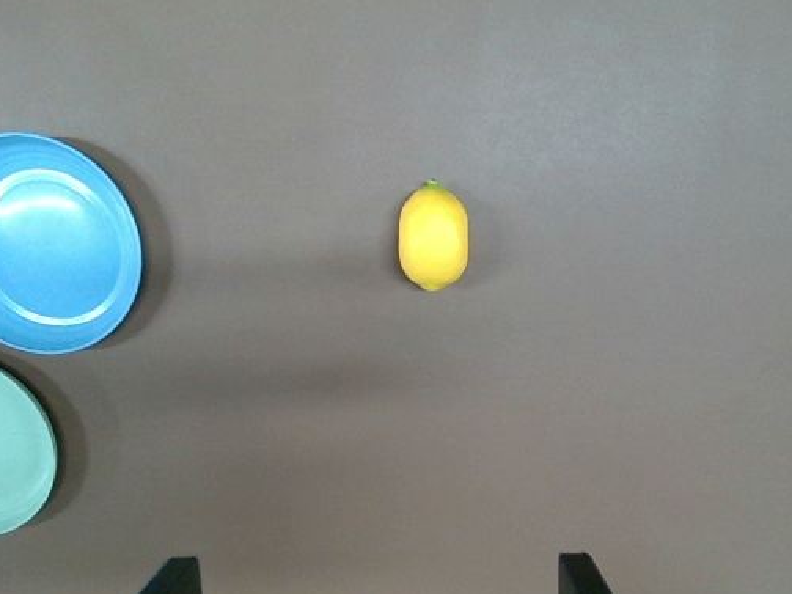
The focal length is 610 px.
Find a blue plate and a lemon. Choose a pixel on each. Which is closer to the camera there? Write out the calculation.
Blue plate: pixel (29, 225), depth ≈ 55.4 cm
Lemon: pixel (434, 214), depth ≈ 49.5 cm
Comparison: 49.5 < 55.4
Closer to the camera: lemon
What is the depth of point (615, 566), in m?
0.623
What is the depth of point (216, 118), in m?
0.534
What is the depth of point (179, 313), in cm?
57.9
